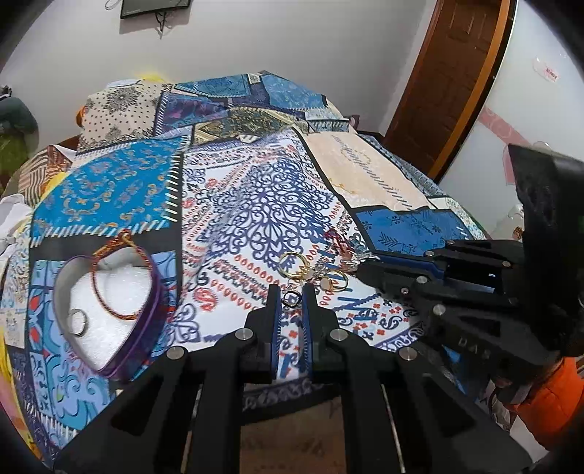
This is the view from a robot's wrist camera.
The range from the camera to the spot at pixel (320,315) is 9.4 centimetres.
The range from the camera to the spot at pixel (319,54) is 120.2 centimetres.
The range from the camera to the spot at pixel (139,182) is 21.9 centimetres.
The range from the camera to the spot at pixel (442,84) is 120.8 centimetres.
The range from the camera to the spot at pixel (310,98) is 64.8 centimetres.
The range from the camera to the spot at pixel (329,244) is 17.1 centimetres.
